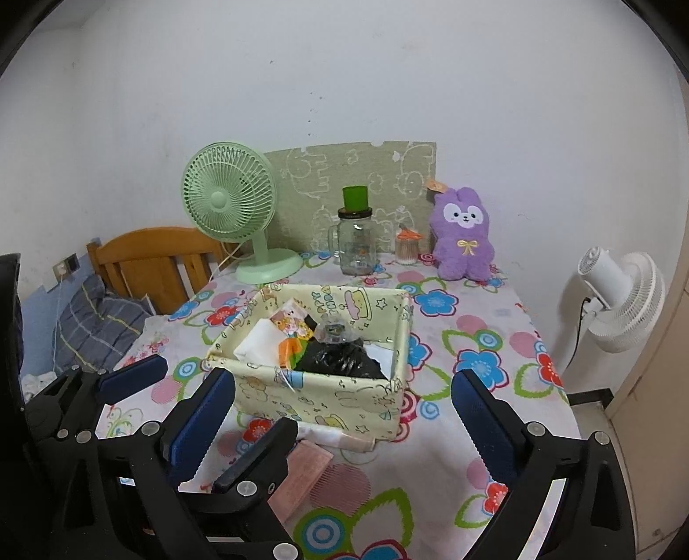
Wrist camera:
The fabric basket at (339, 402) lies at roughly 9 inches from the camera.
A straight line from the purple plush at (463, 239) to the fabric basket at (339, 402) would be 17 inches long.
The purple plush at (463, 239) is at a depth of 20 inches.
